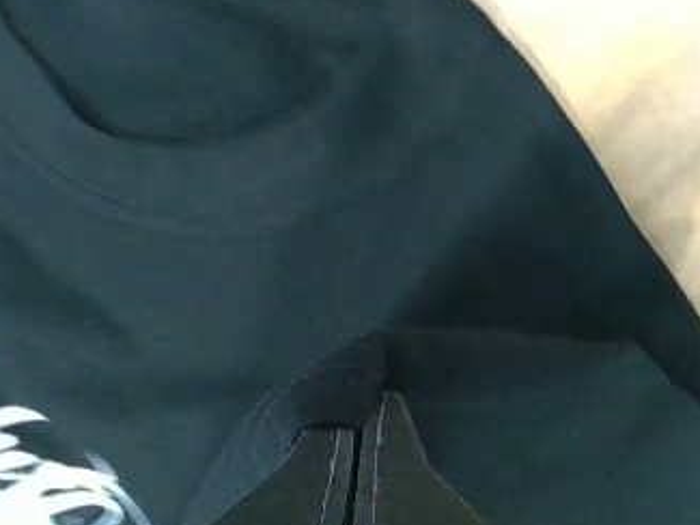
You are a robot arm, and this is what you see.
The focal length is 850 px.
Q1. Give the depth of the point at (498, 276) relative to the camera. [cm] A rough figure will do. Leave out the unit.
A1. 26

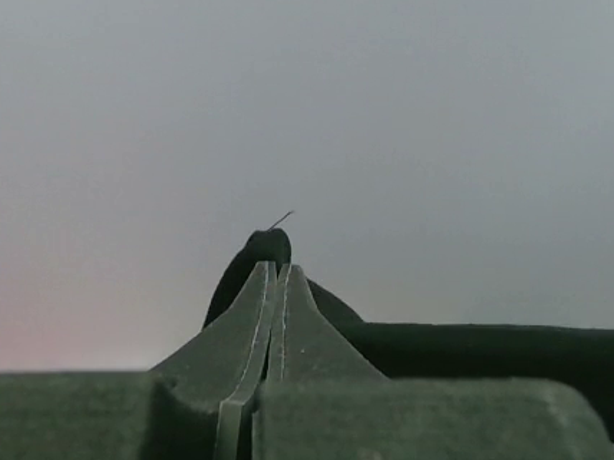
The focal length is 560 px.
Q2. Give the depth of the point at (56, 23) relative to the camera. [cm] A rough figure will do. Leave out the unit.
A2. 46

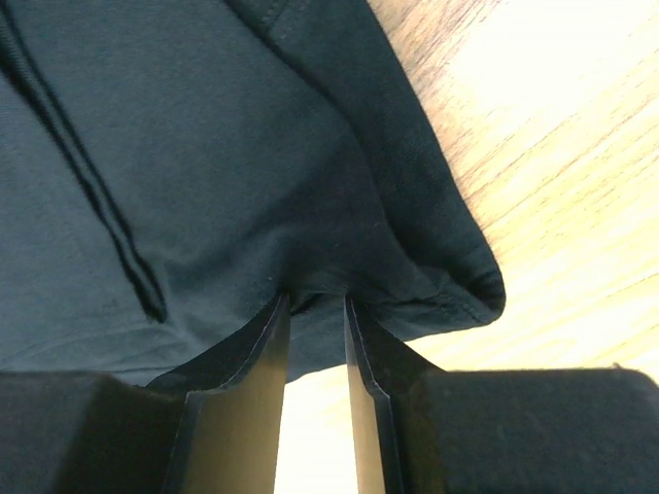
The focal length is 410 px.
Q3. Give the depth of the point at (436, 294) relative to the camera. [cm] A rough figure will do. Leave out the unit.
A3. 15

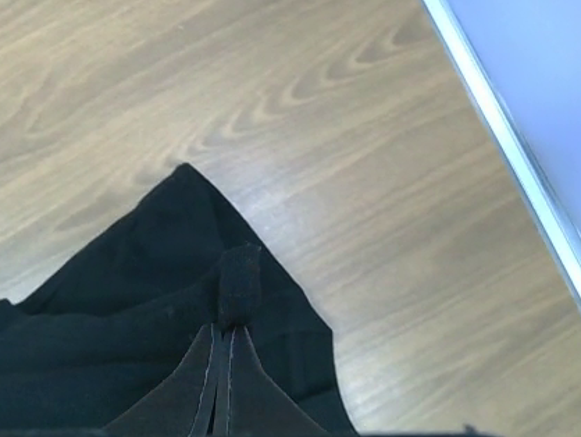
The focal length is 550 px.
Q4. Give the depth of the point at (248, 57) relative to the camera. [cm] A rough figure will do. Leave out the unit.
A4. 37

